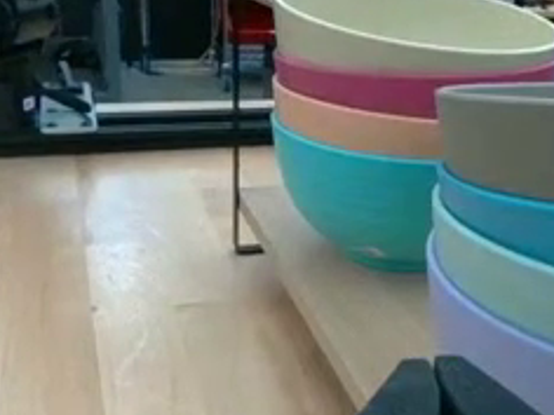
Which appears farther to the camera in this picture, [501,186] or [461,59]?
[461,59]

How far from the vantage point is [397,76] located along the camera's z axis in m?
0.333

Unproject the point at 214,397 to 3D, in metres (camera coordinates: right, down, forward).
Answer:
(-0.030, 0.094, 0.374)

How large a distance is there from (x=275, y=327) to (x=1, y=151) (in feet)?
1.253

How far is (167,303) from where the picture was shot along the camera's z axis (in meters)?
0.464

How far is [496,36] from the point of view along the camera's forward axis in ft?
1.402

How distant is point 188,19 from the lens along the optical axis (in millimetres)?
4689

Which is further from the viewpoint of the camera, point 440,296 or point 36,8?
point 36,8

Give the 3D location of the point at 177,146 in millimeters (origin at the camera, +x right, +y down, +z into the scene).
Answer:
(-93, -57, 749)

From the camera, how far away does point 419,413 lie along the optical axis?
0.082 m

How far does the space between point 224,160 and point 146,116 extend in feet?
0.383

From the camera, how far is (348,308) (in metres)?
0.375

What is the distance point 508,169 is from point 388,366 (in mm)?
153

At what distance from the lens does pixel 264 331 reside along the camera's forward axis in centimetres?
43.3

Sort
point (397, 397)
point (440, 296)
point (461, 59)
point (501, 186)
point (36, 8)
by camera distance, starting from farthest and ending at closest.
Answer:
point (36, 8) > point (461, 59) > point (440, 296) > point (501, 186) > point (397, 397)

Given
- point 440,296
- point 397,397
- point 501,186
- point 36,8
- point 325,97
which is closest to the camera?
point 397,397

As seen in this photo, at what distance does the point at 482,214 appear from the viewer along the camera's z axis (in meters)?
0.214

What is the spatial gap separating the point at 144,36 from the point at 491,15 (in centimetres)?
434.7

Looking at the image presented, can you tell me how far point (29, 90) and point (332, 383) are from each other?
457mm

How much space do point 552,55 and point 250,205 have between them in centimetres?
22.6

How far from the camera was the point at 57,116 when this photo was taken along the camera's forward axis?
74.3 centimetres

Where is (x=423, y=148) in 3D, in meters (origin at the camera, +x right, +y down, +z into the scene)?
(0.067, -0.026, 0.342)
